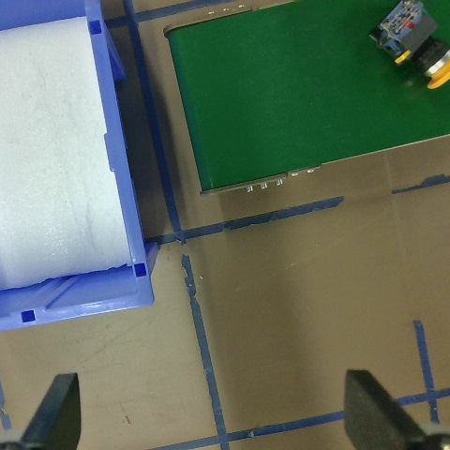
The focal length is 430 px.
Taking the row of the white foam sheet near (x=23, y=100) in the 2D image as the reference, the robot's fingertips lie below it.
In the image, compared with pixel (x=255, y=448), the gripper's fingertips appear higher.
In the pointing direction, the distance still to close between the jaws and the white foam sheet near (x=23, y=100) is 30 centimeters.
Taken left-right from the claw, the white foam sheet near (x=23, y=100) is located 17 centimeters to the left.
